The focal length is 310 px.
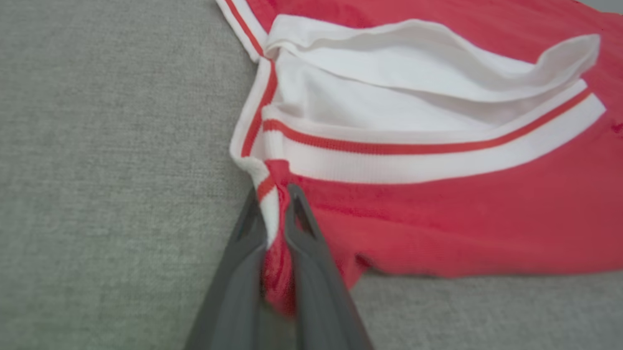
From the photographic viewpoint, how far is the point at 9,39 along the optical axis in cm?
11.8

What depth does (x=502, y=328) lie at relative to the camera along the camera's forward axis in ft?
0.31

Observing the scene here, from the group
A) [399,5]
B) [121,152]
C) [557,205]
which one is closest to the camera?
[121,152]

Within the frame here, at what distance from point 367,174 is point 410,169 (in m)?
0.02

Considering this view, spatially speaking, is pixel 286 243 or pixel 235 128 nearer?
pixel 286 243

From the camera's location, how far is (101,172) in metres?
0.09

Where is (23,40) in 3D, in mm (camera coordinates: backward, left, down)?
(-119, 127, -60)

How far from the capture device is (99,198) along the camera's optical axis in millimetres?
89

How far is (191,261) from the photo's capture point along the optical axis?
0.09 meters

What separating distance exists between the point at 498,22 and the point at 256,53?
15.9cm

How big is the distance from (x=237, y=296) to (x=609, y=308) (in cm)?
12.5

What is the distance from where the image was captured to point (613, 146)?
14.6 centimetres

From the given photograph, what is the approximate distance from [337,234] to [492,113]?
0.307 feet

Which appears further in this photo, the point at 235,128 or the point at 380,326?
the point at 235,128

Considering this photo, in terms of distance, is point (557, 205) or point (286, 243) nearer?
point (286, 243)

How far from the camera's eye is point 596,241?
116 millimetres

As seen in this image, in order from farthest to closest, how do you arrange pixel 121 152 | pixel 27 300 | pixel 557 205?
1. pixel 557 205
2. pixel 121 152
3. pixel 27 300

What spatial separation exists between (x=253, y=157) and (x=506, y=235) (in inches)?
3.59

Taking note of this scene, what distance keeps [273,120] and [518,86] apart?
0.381 feet

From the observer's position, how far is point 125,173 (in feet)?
0.31

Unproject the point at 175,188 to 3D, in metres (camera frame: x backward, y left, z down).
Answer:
(-0.096, 0.044, 0.004)

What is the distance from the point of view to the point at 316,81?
12.4 cm

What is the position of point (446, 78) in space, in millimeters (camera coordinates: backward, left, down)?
(-141, -60, -43)
